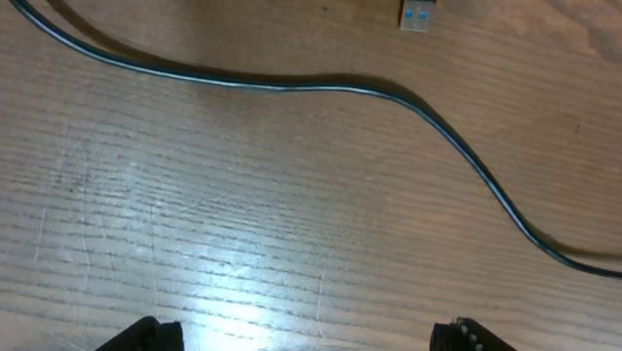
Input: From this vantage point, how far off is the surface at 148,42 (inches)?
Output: Estimated at 6.9 in.
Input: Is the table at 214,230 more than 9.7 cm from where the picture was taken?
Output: Yes.
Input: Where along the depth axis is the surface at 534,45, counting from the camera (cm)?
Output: 20.9 cm from the camera.
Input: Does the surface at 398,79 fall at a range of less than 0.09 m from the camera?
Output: No.
